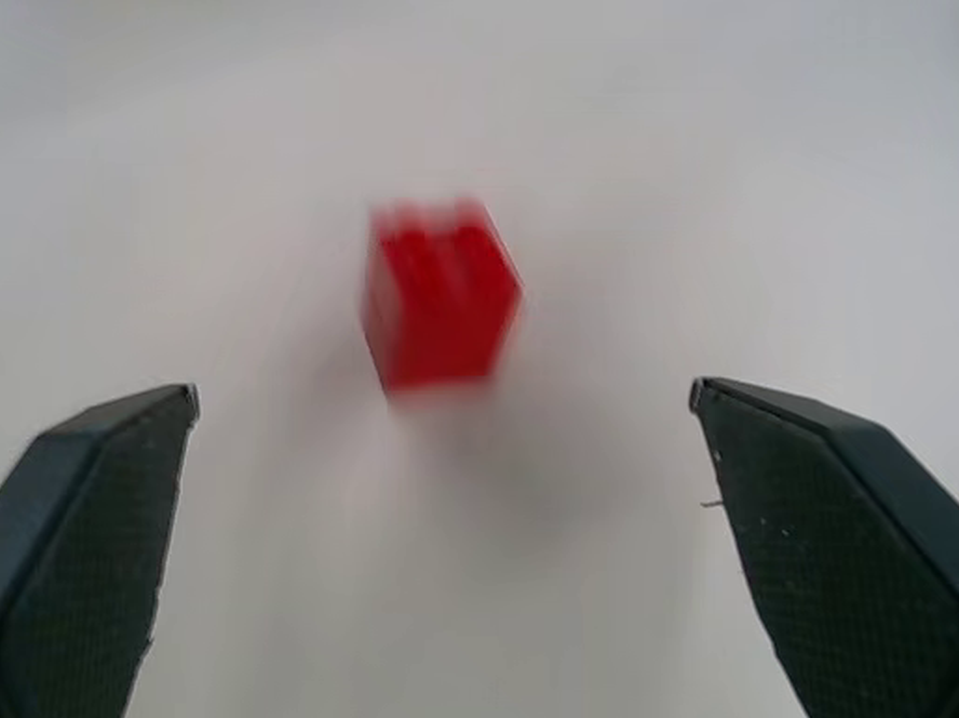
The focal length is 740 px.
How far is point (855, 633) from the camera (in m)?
0.069
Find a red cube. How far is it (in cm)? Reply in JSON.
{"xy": [444, 285], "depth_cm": 17.1}
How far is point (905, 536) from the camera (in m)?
0.063
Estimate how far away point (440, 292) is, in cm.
17.0
